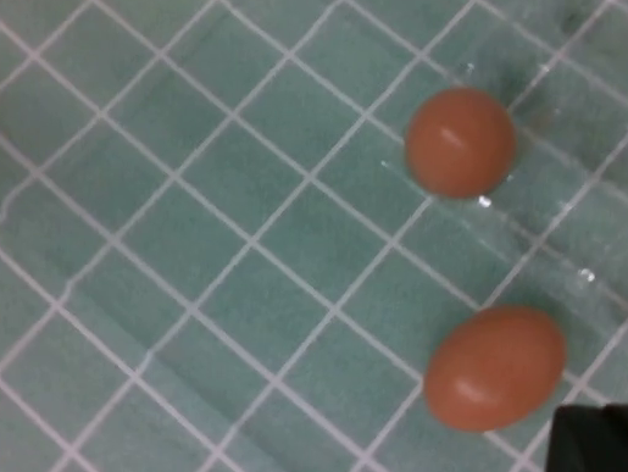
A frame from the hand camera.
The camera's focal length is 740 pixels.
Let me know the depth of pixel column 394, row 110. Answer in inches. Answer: 13.7 inches
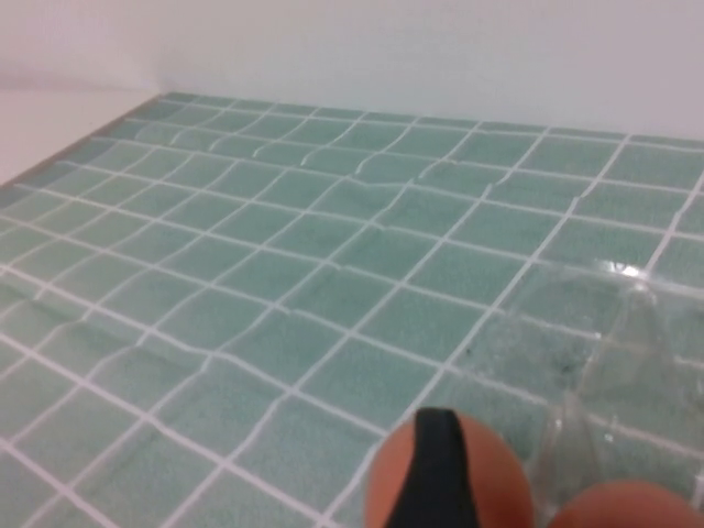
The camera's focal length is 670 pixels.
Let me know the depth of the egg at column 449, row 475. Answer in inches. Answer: 3.5 inches
